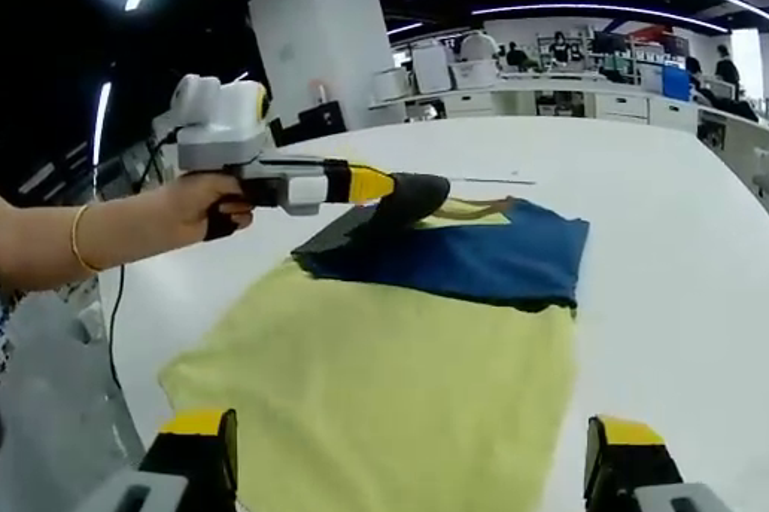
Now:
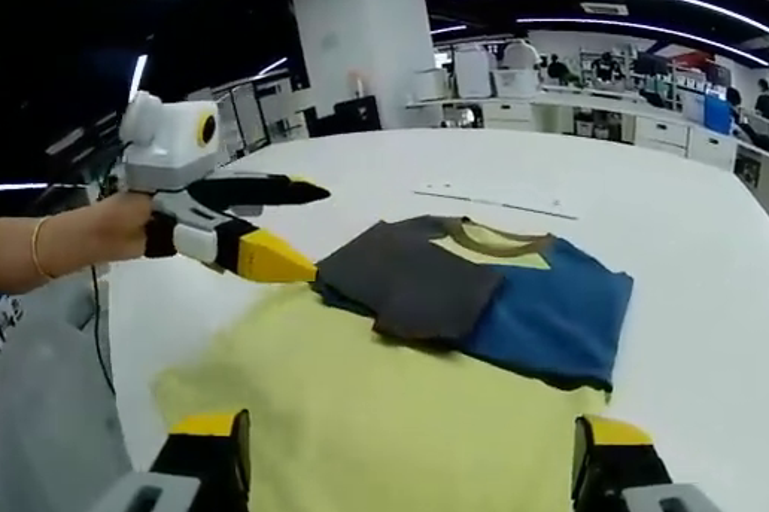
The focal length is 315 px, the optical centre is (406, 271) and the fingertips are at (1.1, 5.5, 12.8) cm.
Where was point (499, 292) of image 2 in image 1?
[468, 245]
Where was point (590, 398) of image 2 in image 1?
[558, 315]
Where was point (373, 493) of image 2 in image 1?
[377, 422]
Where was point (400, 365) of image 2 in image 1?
[387, 315]
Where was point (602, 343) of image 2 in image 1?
[563, 272]
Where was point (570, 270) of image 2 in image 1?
[529, 222]
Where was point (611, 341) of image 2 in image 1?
[571, 271]
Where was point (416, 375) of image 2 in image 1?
[403, 321]
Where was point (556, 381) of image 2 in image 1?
[526, 305]
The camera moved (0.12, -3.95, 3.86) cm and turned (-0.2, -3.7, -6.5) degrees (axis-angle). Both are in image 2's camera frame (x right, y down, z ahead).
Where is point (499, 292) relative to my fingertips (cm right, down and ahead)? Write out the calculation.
Match in image 1: (468, 245)
Lens distortion: small
Without the rotation = (468, 245) rotated by (0.2, 3.7, 6.5) degrees = (492, 252)
Disparity in y = 252 - 292 = -40 px
Pixels from centre = 252 - 271 = -19 px
Depth = (focal length · move down - pixels from centre · move ahead) / disparity = (315 · (-3.95) - (-19) · 3.86) / (-40) = (-1244.25 - (-73.34)) / (-40) = -1170.91 / (-40) = 29.3 cm
Right of the camera ≈ 9.0 cm
Down from the camera ≈ 2.0 cm
Offset = (right, down, depth) - fingertips = (9.0, 2.0, 29.3) - (1.1, 5.5, 12.8) = (7.9, -3.5, 16.5) cm
If I closed now, would that point be between the fingertips? no
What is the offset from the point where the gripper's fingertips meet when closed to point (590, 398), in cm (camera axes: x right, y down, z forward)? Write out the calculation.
Match in image 1: (558, 315)
Lens distortion: too large to triangulate
Estimated depth ≈ 18.0 cm
Right of the camera ≈ 12.9 cm
Down from the camera ≈ 8.9 cm
Offset = (right, down, depth) - fingertips = (12.9, 8.9, 18.0) - (1.1, 5.5, 12.8) = (11.8, 3.4, 5.2) cm
If I closed now, would that point be between the fingertips? no
